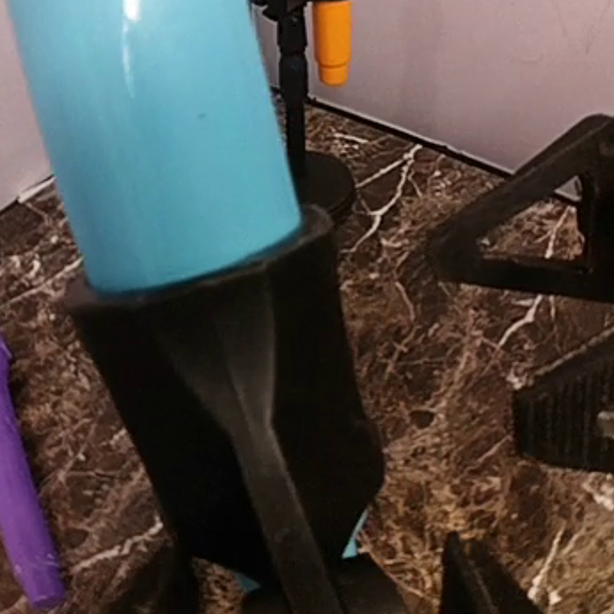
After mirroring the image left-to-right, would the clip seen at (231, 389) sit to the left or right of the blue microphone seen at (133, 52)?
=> Left.
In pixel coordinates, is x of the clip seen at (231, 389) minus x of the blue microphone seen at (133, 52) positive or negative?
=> Positive.
